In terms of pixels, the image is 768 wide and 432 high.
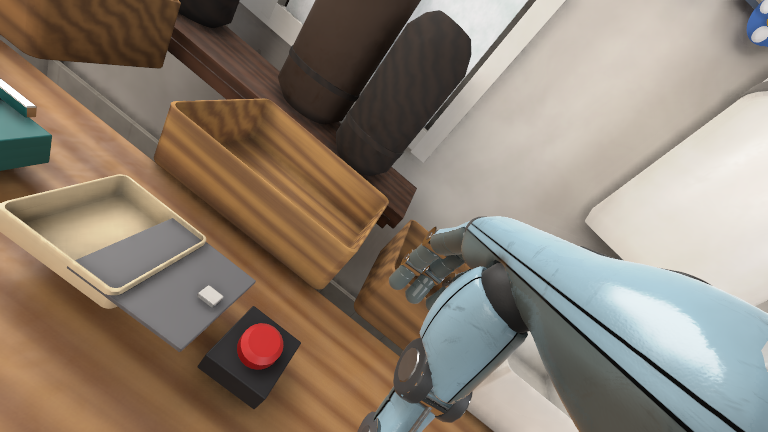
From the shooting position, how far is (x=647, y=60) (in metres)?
0.974

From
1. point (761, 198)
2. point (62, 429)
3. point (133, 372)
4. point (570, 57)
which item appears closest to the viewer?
point (62, 429)

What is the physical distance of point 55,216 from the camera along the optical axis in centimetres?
35.4

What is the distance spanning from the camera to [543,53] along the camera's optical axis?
3.391ft

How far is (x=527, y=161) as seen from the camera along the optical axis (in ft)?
3.875

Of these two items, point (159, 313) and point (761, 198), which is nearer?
point (159, 313)

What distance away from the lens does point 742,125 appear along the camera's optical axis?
79.0 cm

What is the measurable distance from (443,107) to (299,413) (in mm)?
1114

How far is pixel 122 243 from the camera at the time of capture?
1.157ft

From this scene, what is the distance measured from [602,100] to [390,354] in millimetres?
1138

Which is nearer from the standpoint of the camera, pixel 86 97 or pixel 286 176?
pixel 286 176

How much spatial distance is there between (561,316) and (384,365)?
1.870ft

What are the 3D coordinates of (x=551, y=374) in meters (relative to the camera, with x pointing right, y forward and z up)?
(0.039, 0.067, -0.037)

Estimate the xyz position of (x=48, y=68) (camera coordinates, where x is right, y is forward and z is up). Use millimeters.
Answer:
(-1734, 1498, 763)

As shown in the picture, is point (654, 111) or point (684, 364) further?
point (654, 111)

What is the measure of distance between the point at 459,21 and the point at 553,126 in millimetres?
522

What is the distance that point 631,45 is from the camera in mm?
969

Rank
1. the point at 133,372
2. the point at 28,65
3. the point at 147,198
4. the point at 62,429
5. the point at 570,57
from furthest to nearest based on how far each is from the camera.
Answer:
the point at 570,57, the point at 28,65, the point at 147,198, the point at 133,372, the point at 62,429

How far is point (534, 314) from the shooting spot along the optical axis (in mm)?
76

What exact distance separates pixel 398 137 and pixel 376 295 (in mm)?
439

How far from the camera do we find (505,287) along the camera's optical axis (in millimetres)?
96

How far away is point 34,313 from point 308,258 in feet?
1.106

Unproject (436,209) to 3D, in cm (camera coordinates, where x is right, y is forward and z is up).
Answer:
(24.5, 135.3, 3.0)
